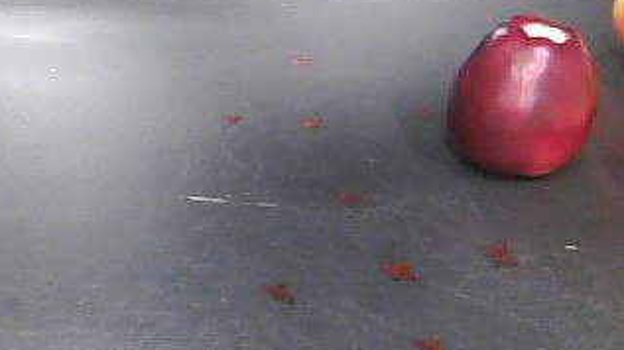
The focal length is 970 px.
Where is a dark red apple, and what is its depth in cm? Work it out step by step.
Location: (522, 105)
Edges: (500, 172), (550, 23)
Size in the image = √((550 - 500)² + (172 - 23)²) = 157 px
Physical size ≈ 8.5 cm
Depth = focal length × physical size / size in the image = 970 × 8.5 / 157 = 52.5 cm
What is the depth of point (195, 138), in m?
0.583
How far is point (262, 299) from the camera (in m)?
0.470
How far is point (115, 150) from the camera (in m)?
0.570
